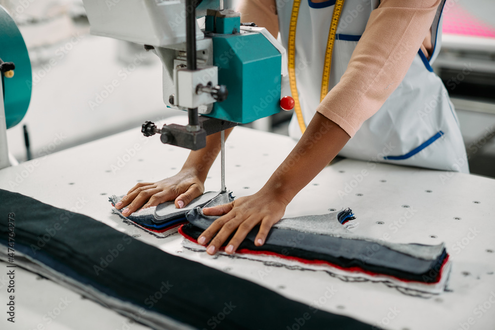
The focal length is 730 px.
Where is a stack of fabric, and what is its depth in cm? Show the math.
Location: (337, 252)
Opposite edges: (182, 226), (448, 271)
Size in the image = √((448 - 182)² + (271 - 226)²) = 270 px
Physical size ≈ 44.2 cm
Depth = focal length · physical size / size in the image = 730 · 44.2 / 270 = 119.5 cm
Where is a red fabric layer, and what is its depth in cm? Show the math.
Location: (321, 262)
Opposite edges: (178, 230), (440, 278)
Size in the image = √((440 - 178)² + (278 - 230)²) = 266 px
Physical size ≈ 43.9 cm
Depth = focal length · physical size / size in the image = 730 · 43.9 / 266 = 120.5 cm
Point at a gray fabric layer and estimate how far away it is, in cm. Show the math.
Location: (341, 245)
Opposite edges: (187, 215), (432, 261)
Size in the image = √((432 - 187)² + (261 - 215)²) = 249 px
Physical size ≈ 41.1 cm
Depth = focal length · physical size / size in the image = 730 · 41.1 / 249 = 120.5 cm
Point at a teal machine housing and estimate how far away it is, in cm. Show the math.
Location: (244, 71)
Opposite edges: (229, 17), (258, 118)
Size in the image = √((258 - 229)² + (118 - 17)²) = 105 px
Physical size ≈ 17.4 cm
Depth = focal length · physical size / size in the image = 730 · 17.4 / 105 = 121.0 cm
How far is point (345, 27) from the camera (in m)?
1.582
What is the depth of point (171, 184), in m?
1.489
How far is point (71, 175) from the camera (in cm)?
160.6
